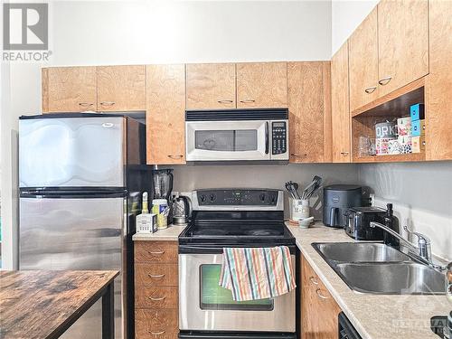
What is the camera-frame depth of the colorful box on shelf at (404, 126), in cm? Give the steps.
Edges: (403, 117), (403, 136)
True size across the line of sight ~ 8.3 cm
Size in the image = 136 - 117 = 19 px
Focal length ~ 320 px
Depth = focal length * true size / size in the image = 320 * 8.3 / 19 = 139.8 cm
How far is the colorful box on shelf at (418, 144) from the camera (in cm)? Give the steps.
Edges: (417, 136), (417, 153)
True size across the line of sight ~ 6.3 cm
Size in the image = 153 - 136 = 17 px
Depth = focal length * true size / size in the image = 320 * 6.3 / 17 = 118.6 cm
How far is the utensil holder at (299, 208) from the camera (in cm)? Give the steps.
Edges: (295, 198), (295, 222)
True size across the line of sight ~ 18.4 cm
Size in the image = 222 - 198 = 24 px
Depth = focal length * true size / size in the image = 320 * 18.4 / 24 = 245.3 cm
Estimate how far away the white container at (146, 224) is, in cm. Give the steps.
Edges: (135, 223), (157, 223)
True size across the line of sight ~ 14.8 cm
Size in the image = 157 - 135 = 22 px
Depth = focal length * true size / size in the image = 320 * 14.8 / 22 = 215.3 cm
